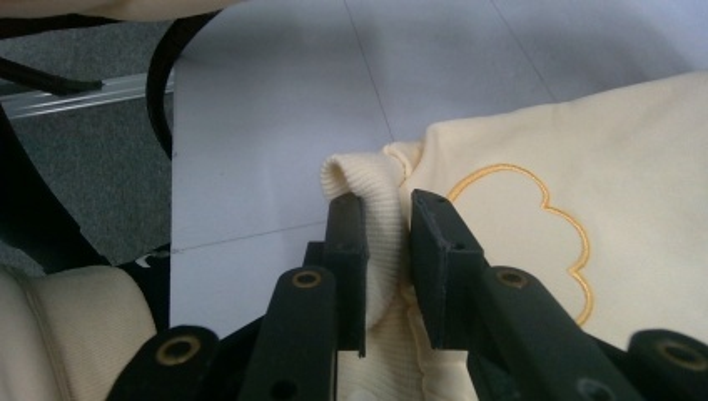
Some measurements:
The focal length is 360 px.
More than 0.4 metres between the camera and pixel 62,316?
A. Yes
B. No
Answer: B. No
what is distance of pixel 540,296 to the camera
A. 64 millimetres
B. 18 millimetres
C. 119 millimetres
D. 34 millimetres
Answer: A. 64 millimetres
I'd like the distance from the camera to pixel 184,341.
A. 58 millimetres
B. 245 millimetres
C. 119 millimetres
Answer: A. 58 millimetres
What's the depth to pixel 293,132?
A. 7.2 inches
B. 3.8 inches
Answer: A. 7.2 inches
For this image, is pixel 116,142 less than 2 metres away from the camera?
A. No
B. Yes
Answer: B. Yes
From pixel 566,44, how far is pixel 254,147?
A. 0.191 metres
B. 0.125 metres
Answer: A. 0.191 metres
